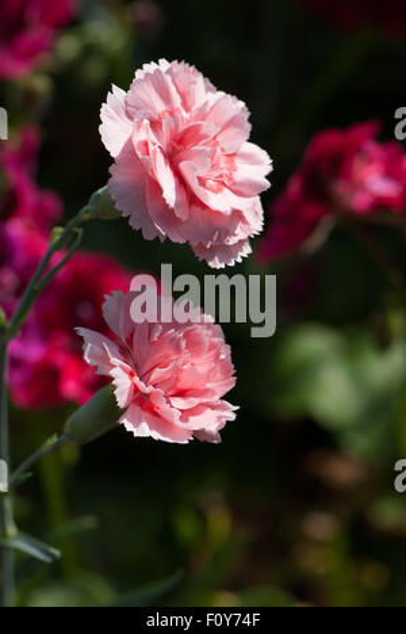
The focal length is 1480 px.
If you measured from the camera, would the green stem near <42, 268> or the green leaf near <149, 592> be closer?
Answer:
The green stem.
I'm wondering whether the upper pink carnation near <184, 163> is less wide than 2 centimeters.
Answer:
No.
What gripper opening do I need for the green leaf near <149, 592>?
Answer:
0.6 centimeters.
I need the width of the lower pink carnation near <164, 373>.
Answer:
4.2 centimeters.
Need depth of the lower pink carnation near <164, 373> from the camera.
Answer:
35.3 centimeters.
